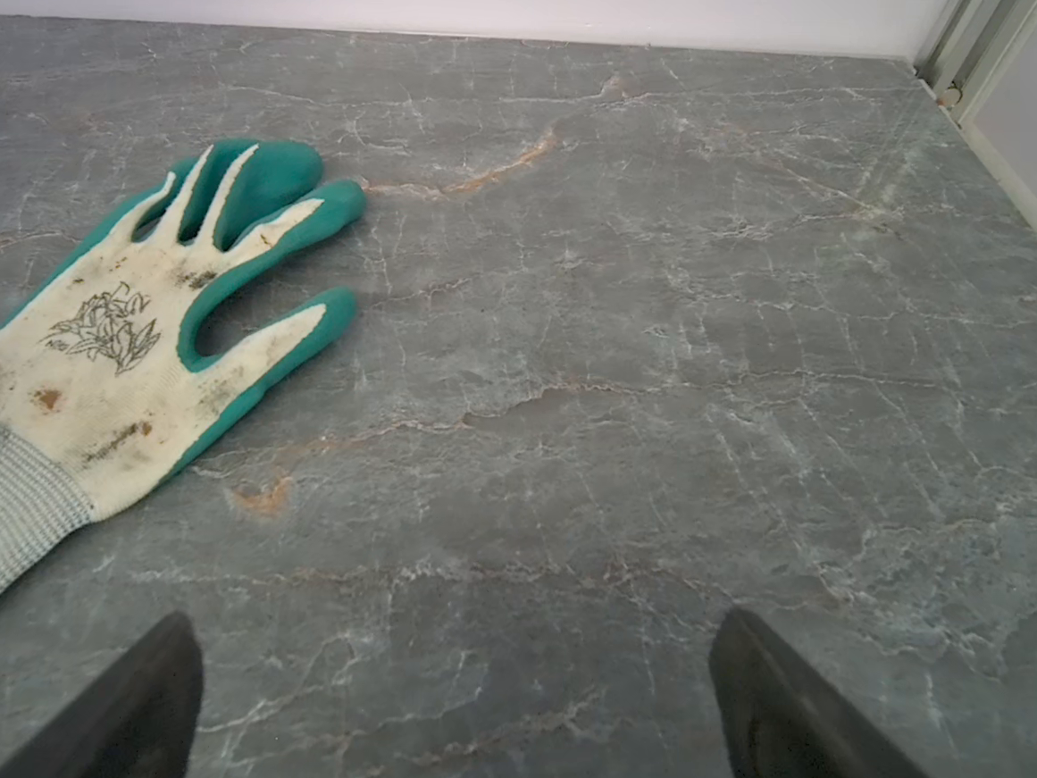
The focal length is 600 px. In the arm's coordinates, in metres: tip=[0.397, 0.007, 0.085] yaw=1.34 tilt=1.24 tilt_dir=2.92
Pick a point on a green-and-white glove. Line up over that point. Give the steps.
Green-and-white glove: at (72, 384)
Where the gripper would land: (462, 755)
Gap right in the picture ≈ -0.127 m
Gap up in the picture ≈ 0.089 m
Picture right, in the arm's axes = (cos(yaw), sin(yaw)) = (cos(1.34), sin(1.34)) = (0.229, 0.973)
Picture up, in the arm's axes = (-sin(yaw), cos(yaw)) = (-0.973, 0.229)
Move = gap right × picture right + gap up × picture up = -0.127 × (0.229, 0.973) + 0.089 × (-0.973, 0.229) = (-0.116, -0.103) m
Target = tip + move = (0.397, 0.007) + (-0.116, -0.103) = (0.281, -0.096) m
Length of the move = √((-0.116)² + (-0.103)²) = 0.155 m
Already lined up (within 0.02 m)? 0.155 ≥ 0.02, so no
